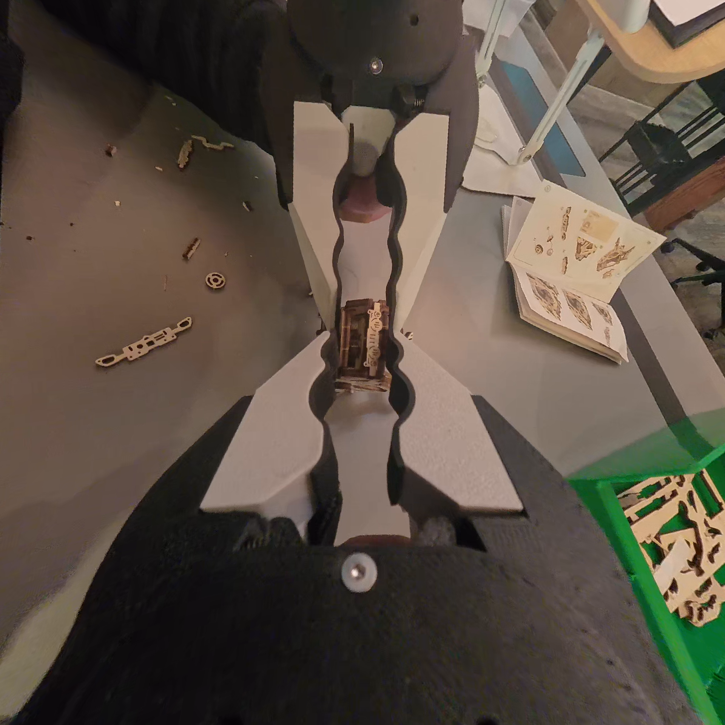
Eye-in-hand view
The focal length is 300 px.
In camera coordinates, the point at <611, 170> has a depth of 214 centimeters.
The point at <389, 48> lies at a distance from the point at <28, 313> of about 24 centimeters.
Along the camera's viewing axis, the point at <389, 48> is 13 centimeters out.
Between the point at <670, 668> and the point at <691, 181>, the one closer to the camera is the point at <670, 668>.
